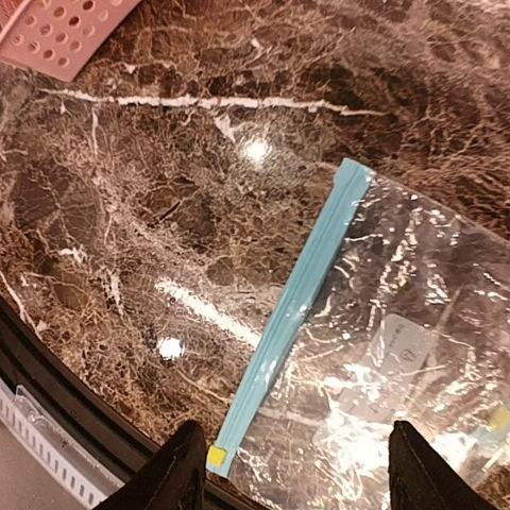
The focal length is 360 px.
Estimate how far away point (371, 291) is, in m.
0.178
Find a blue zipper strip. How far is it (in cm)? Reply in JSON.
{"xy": [354, 177], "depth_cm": 17.8}
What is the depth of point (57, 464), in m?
0.235
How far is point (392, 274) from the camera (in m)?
0.176
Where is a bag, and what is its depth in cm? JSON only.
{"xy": [415, 318], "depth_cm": 17.3}
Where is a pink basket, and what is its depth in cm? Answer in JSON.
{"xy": [52, 37], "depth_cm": 17.7}
